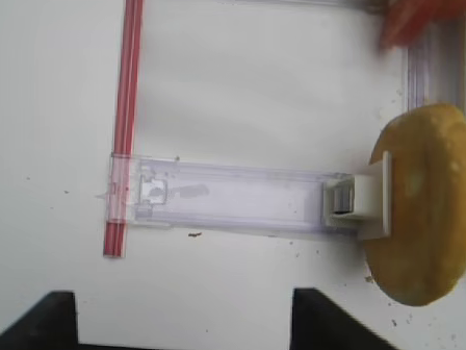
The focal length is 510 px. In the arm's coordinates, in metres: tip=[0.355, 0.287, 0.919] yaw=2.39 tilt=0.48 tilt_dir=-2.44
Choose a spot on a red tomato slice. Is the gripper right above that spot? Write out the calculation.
Red tomato slice: pixel (412, 10)
Where the gripper would land: (163, 290)
Offset right in the image ≈ 0.125 m
Offset up in the image ≈ 0.139 m
Image right, in the arm's axes = (cos(yaw), sin(yaw)) = (cos(2.39), sin(2.39)) = (-0.731, 0.683)
Image up, in the arm's axes = (-sin(yaw), cos(yaw)) = (-0.683, -0.731)
Move = offset right × image right + offset up × image up = 0.125 × (-0.731, 0.683) + 0.139 × (-0.683, -0.731) = (-0.186, -0.016) m
Target = tip + move = (0.355, 0.287) + (-0.186, -0.016) = (0.169, 0.271) m
Distance to move = √((-0.186)² + (-0.016)²) = 0.187 m
Lined up (within 0.02 m)? 0.187 ≥ 0.02, so no
